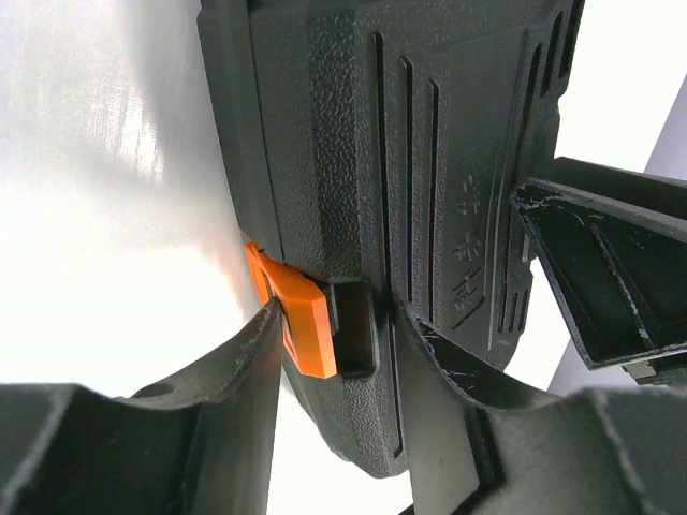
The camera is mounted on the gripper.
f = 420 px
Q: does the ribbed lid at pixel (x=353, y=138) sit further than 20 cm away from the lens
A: No
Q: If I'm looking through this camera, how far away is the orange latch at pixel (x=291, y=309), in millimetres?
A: It's about 139 mm away.
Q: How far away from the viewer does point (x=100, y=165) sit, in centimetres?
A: The camera is 12.7 cm from point (x=100, y=165).
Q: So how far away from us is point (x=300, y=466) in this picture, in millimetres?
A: Point (x=300, y=466) sits about 269 mm away.
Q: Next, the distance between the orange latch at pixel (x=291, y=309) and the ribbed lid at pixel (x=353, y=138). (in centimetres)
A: Around 5.9 cm.
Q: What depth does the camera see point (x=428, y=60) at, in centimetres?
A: Somewhere near 12.6 cm.
